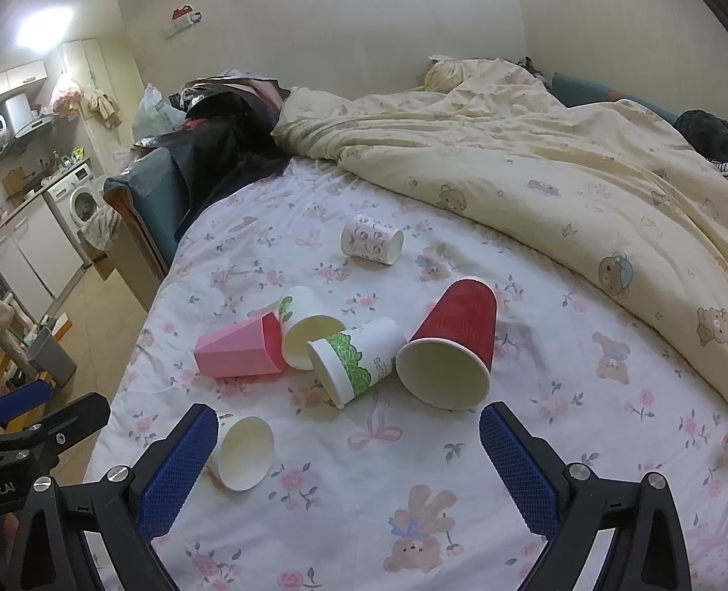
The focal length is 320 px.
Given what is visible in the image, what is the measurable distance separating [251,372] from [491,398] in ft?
0.828

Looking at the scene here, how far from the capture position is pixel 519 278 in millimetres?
377

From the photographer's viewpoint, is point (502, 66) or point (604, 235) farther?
point (502, 66)

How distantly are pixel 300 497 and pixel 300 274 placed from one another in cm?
31.9

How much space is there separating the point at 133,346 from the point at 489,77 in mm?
1879

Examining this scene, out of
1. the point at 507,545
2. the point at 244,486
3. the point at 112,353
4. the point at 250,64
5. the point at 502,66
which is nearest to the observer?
the point at 507,545

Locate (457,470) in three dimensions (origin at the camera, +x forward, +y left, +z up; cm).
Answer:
(23.4, -8.2, -14.8)

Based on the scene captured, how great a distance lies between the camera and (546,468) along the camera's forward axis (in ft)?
0.222

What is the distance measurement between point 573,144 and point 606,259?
0.393 m

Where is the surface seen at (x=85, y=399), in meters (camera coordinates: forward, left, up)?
(0.104, 0.135, -0.048)

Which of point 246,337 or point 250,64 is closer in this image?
point 246,337

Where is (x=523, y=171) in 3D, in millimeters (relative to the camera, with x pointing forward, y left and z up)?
(459, -269, 212)

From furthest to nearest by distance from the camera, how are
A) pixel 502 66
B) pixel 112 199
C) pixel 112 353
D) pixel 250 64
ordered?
pixel 250 64 > pixel 112 353 > pixel 502 66 > pixel 112 199

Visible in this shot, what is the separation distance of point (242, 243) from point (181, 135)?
40.1cm

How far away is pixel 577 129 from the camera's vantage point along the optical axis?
1.978 feet

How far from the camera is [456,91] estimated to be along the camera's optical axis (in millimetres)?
1007

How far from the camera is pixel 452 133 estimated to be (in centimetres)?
69.0

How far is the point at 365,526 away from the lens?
0.682ft

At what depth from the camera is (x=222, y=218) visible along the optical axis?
62.8cm

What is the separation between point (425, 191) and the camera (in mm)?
537

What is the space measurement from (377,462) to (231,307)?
1.002 feet

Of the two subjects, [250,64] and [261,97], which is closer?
[261,97]

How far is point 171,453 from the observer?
74 mm
